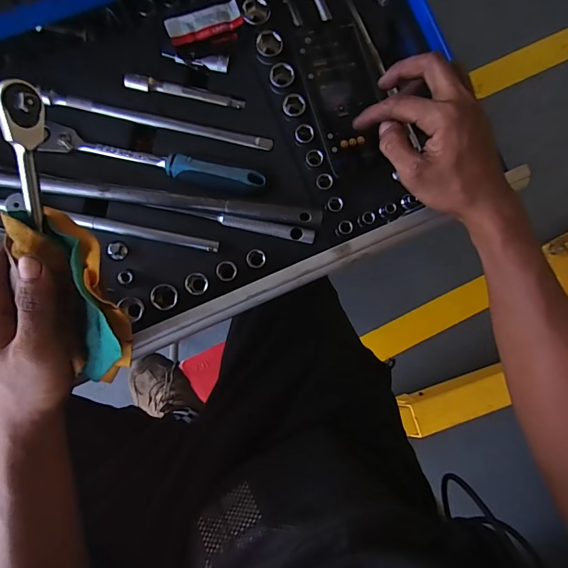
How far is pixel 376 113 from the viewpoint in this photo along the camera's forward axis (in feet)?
1.20

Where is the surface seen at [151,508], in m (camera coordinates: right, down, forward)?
(-0.134, 0.227, 0.399)

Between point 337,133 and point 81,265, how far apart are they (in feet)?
0.91

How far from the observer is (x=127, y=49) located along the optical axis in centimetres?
41.8

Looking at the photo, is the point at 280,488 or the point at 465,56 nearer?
the point at 280,488

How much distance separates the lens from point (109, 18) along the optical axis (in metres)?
0.43

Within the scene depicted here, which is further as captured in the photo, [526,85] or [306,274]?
[526,85]

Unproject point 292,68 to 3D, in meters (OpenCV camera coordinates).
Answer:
(0.009, -0.226, 0.413)

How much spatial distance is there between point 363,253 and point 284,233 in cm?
8.4

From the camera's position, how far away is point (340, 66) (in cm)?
41.6

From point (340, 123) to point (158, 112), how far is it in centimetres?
19.1

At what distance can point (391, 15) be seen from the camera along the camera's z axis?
44.5 cm

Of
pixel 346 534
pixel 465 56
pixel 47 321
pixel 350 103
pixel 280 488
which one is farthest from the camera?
pixel 465 56

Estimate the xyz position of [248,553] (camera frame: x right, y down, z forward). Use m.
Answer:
(-0.031, 0.232, 0.340)

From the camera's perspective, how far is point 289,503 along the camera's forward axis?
0.36 m

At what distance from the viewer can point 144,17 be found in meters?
0.42

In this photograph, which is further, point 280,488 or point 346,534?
point 280,488

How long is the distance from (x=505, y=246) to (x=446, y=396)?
3.025 ft

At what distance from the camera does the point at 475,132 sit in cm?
33.5

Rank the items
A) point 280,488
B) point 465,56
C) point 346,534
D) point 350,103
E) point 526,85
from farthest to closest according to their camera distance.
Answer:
point 465,56
point 526,85
point 350,103
point 280,488
point 346,534

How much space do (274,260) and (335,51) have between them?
23.2cm

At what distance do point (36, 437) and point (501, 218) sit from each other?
1.367 feet

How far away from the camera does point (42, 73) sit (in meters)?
0.41
